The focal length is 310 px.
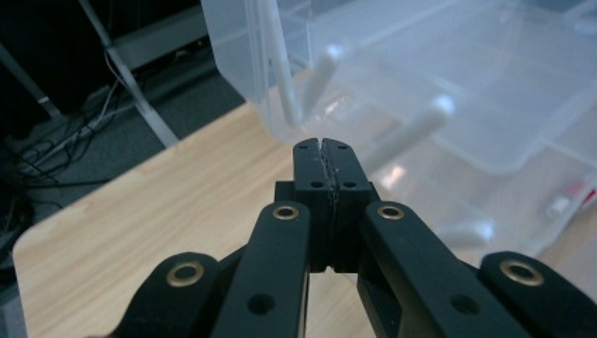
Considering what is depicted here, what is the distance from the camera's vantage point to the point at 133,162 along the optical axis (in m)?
1.38

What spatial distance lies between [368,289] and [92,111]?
2.00 m

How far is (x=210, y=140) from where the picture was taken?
0.41 m

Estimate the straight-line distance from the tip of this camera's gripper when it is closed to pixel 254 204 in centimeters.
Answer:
22.4

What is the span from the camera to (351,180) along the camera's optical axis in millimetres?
91

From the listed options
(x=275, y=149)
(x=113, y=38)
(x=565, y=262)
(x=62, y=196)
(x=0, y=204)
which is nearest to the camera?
(x=565, y=262)

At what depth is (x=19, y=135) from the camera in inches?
62.64

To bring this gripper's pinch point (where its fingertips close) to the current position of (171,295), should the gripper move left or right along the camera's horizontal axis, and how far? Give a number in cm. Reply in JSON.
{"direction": "left", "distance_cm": 3.3}

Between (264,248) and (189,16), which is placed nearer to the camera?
(264,248)

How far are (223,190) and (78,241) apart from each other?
15.8 cm

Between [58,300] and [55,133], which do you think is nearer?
[58,300]

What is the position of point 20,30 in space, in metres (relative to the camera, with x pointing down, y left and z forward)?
(-0.644, 1.289, 1.409)

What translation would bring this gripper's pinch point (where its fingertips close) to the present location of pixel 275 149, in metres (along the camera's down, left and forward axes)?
(-0.026, 0.039, 0.265)

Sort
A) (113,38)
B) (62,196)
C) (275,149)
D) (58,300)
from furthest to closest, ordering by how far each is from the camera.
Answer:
1. (113,38)
2. (62,196)
3. (275,149)
4. (58,300)

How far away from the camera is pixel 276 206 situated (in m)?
0.08

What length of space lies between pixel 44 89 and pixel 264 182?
1.83m

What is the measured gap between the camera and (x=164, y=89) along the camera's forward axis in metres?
1.76

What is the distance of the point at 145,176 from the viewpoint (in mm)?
372

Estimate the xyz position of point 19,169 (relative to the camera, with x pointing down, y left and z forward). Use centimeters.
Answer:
(0.2, 130.9, 141.9)

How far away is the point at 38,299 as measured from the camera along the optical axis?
281 mm

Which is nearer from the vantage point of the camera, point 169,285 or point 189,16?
point 169,285

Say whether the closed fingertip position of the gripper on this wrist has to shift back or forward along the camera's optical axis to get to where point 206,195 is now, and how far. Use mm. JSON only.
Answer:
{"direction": "forward", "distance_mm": 230}

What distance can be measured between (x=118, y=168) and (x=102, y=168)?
0.09 meters

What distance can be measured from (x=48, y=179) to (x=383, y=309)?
1724mm

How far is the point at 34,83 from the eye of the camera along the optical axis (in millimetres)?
1549

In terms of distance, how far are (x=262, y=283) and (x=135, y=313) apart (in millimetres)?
22

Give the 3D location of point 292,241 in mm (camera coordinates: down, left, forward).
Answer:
(16, 1, 67)
